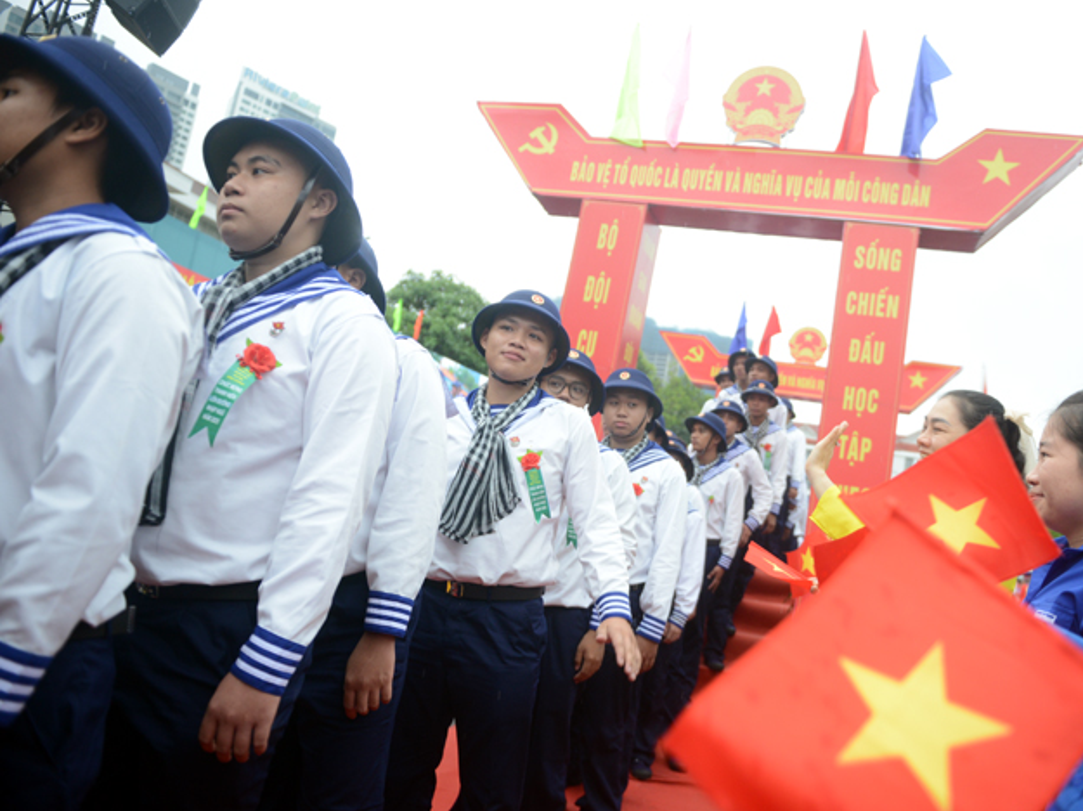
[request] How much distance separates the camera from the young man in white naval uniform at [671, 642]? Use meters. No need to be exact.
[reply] 3.09 meters
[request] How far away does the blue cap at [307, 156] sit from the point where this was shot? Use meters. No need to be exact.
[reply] 1.50 meters
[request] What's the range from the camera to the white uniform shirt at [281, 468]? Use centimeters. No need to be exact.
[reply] 135 centimeters
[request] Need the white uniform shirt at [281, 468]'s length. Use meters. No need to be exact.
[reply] 0.65 meters
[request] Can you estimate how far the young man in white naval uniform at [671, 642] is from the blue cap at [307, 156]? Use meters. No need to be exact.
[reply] 2.20 meters
